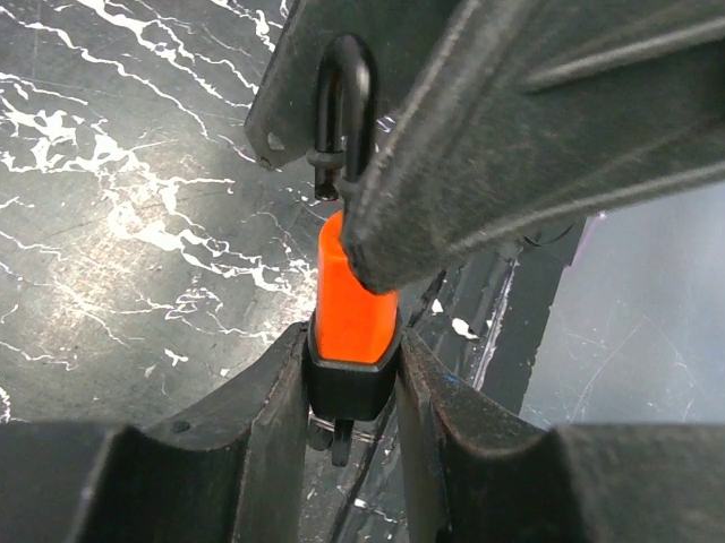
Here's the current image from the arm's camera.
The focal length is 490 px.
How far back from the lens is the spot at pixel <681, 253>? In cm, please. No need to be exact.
About 57 cm.
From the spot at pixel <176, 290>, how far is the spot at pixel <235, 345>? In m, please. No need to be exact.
I get 0.06 m.
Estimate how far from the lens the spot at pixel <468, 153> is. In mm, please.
It's roughly 67 mm from the lens.
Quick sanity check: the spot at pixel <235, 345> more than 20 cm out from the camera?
Yes.
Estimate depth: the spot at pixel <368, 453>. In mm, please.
380 mm from the camera.
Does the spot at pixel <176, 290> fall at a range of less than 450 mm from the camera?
Yes.
